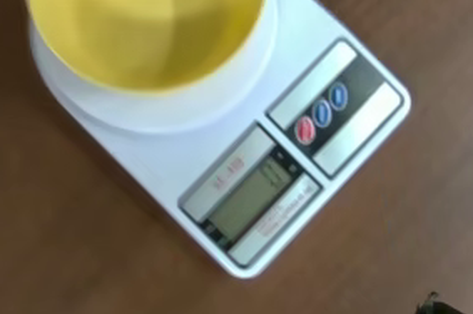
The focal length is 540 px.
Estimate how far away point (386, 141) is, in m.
0.338
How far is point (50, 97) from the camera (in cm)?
35.0
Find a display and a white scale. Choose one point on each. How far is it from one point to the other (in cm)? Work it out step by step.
Display: pixel (266, 182), depth ≈ 31.9 cm
White scale: pixel (243, 147), depth ≈ 31.9 cm
Offset in the image plane ≈ 2.5 cm
Depth offset = 31.9 - 31.9 = 0.0 cm
Total distance = sqrt(offset in the image plane^2 + depth offset^2) = sqrt(2.5^2 + 0.0^2) = 2.5 cm
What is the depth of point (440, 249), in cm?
32.7
